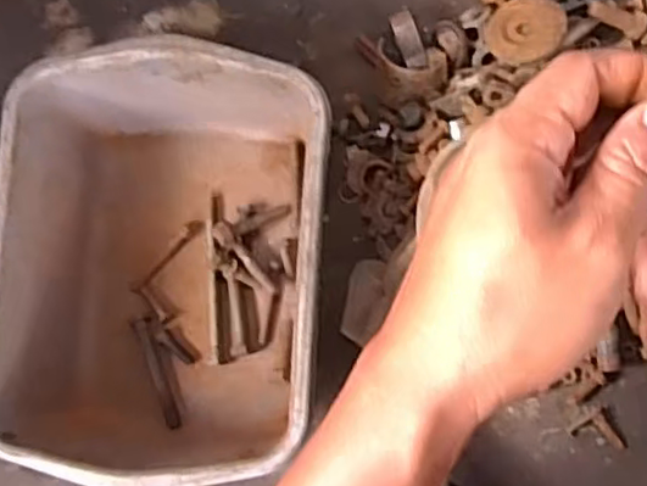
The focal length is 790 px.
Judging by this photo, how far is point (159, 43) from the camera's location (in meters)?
0.653

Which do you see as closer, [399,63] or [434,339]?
[434,339]

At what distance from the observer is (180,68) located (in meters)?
0.666

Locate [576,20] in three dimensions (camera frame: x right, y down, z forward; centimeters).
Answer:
(22.9, -20.2, 70.2)

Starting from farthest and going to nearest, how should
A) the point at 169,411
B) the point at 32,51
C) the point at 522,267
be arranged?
1. the point at 32,51
2. the point at 169,411
3. the point at 522,267

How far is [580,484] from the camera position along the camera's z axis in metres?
0.655

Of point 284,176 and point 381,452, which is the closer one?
point 381,452

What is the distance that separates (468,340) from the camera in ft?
0.736

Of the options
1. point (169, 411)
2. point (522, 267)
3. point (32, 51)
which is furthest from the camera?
point (32, 51)

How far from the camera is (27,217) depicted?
26.68 inches

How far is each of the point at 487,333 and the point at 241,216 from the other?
52.6 centimetres

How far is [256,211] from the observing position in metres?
0.734

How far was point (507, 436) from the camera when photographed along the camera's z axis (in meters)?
0.669

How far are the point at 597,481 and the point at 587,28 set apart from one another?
40.2cm

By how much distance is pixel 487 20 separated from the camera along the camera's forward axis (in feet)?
2.281

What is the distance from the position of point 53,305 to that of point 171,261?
10.5 cm

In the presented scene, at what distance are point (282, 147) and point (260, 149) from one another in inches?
0.85

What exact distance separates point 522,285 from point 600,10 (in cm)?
55.3

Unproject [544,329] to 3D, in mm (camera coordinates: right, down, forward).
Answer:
(64, 25, 221)

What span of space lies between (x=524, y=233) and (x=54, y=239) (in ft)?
1.838

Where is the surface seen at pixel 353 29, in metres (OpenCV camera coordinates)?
(0.030, -0.199, 0.752)

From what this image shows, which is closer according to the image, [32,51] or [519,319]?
[519,319]

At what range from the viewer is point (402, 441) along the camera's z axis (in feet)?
0.738
